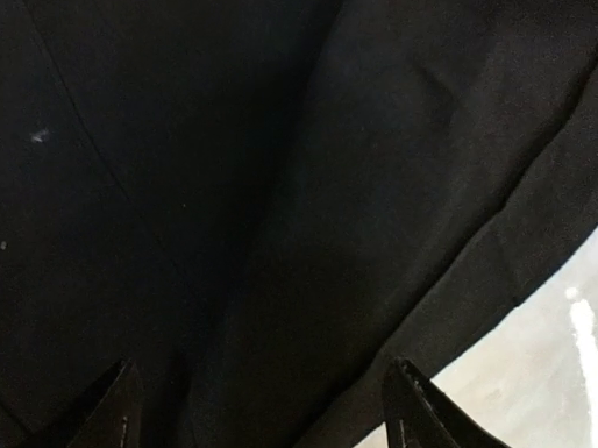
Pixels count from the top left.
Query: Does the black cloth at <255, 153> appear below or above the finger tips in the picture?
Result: above
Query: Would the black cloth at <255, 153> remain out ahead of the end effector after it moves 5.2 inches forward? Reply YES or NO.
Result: NO
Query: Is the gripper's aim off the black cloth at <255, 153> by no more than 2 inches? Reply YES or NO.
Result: YES
